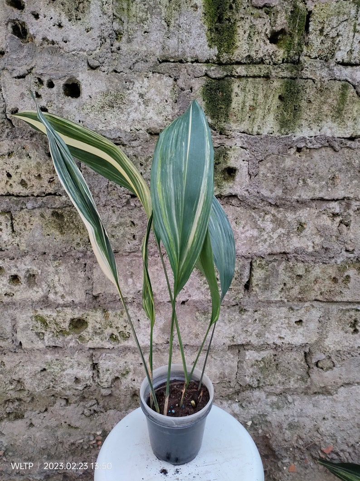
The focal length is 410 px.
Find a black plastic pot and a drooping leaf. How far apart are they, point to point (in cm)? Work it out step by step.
Black plastic pot: pixel (174, 429), depth ≈ 72.3 cm
Drooping leaf: pixel (88, 215), depth ≈ 66.8 cm
Offset in the image plane ≈ 39.9 cm
Depth offset = 72.3 - 66.8 = 5.5 cm
Total distance = sqrt(offset in the image plane^2 + depth offset^2) = sqrt(39.9^2 + 5.5^2) = 40.3 cm
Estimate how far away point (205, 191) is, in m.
0.56
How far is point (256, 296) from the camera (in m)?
1.07
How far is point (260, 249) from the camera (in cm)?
104.4
